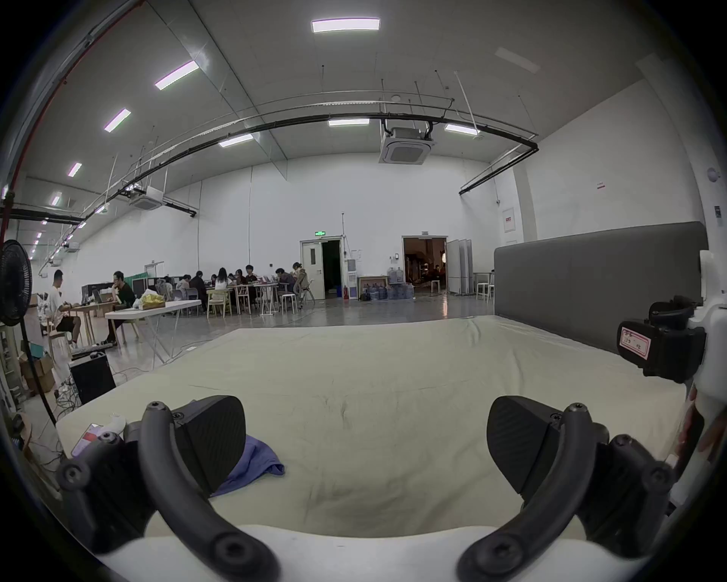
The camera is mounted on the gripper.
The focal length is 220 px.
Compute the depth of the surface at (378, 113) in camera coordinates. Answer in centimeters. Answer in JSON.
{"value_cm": 313.3}
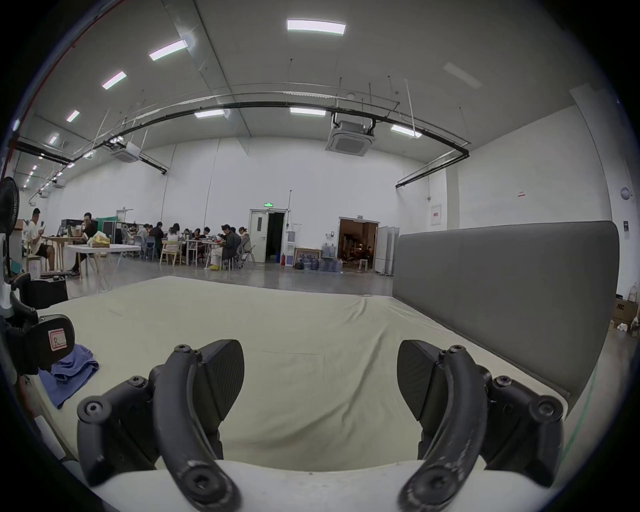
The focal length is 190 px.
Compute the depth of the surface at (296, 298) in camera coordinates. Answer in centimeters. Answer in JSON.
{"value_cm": 123.0}
